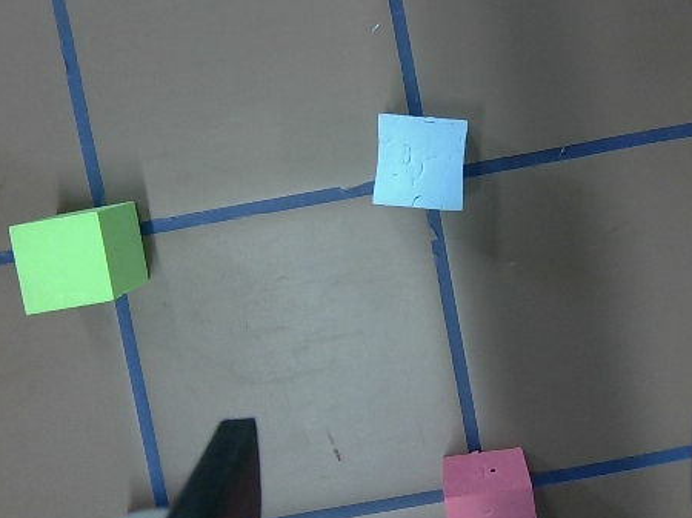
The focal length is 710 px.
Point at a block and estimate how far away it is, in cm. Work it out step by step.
Position in the image: (82, 257)
Edges: (71, 214), (89, 303)
Span in the image = √((89 − 71)² + (303 − 214)²) = 91 px
True span ≈ 6.0 cm
Depth = focal length × true span ÷ span in the image = 710 × 6.0 ÷ 91 = 46.8 cm
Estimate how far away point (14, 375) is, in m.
0.537
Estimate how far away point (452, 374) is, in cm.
53.4
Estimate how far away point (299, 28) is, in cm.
51.9
